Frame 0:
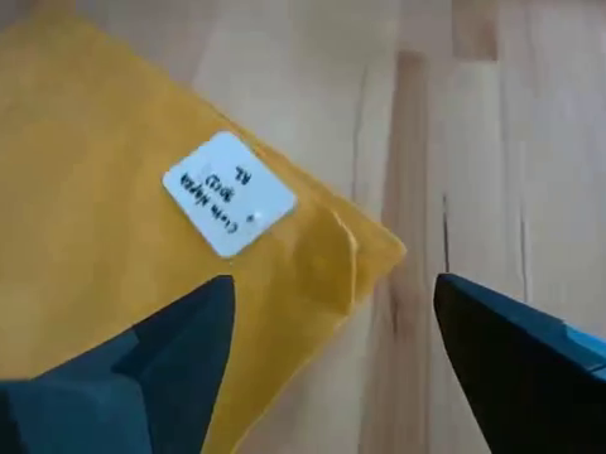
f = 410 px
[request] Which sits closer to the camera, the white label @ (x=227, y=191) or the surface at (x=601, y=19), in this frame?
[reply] the white label @ (x=227, y=191)
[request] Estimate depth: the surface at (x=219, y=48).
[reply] 21.8 centimetres
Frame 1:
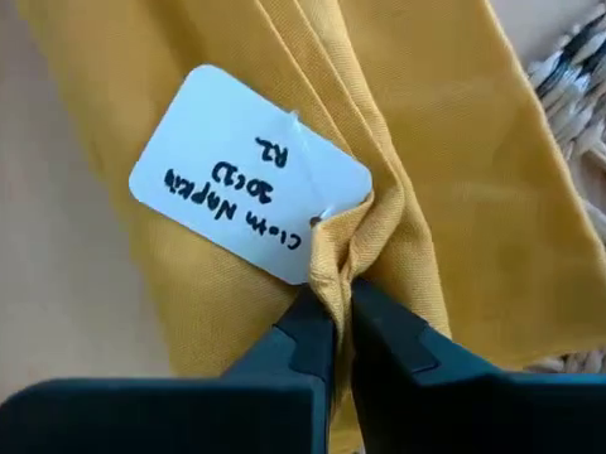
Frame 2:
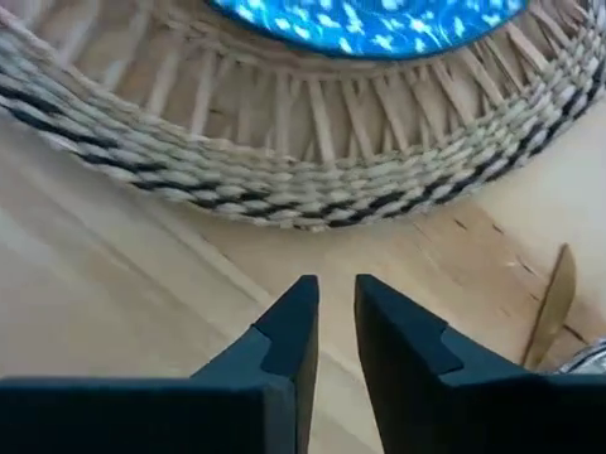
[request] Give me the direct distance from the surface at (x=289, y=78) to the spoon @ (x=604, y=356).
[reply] 21.2 centimetres
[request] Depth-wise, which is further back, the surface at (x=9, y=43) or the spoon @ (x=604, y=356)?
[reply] the spoon @ (x=604, y=356)
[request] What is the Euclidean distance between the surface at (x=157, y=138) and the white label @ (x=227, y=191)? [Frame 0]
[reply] 4.7 centimetres
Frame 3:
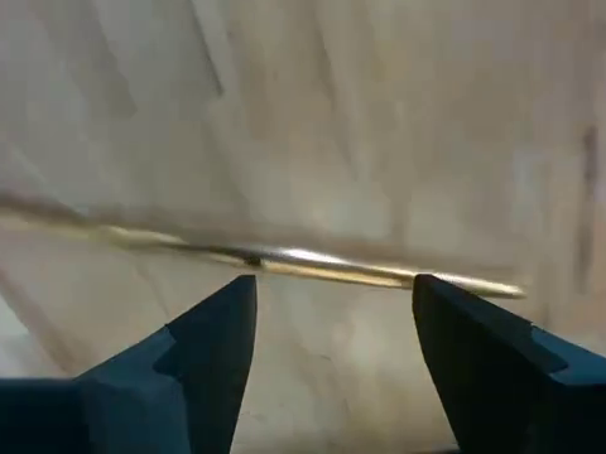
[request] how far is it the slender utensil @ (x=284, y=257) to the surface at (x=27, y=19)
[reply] 8.0 centimetres
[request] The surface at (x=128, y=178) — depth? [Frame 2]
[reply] 16.1 centimetres
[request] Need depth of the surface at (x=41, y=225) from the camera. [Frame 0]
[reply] 17.3 centimetres
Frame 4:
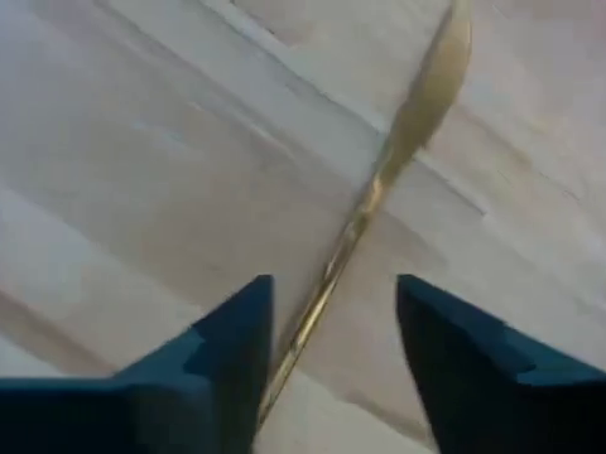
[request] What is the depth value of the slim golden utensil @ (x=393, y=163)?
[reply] 14.5 centimetres
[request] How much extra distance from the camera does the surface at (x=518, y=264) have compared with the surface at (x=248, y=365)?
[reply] 7.6 centimetres
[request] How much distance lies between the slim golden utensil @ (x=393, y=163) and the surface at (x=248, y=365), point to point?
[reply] 9.3 centimetres
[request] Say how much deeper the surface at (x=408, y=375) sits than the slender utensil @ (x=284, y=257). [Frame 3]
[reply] 2.5 centimetres
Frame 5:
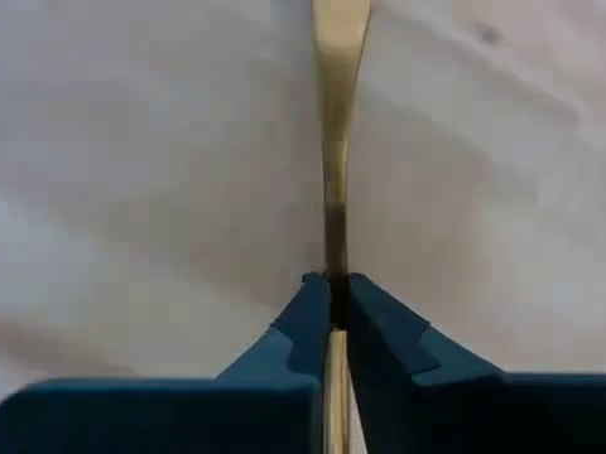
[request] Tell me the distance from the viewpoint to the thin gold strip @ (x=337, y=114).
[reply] 10.9 centimetres
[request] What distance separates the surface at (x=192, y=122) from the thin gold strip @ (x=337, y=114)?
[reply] 3.9 centimetres
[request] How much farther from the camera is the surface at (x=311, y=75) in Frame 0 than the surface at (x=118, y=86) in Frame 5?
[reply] 9.8 centimetres
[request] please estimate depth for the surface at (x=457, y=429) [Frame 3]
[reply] 8.4 centimetres
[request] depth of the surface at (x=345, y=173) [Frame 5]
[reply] 11.3 centimetres
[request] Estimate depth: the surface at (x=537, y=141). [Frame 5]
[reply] 11.2 centimetres
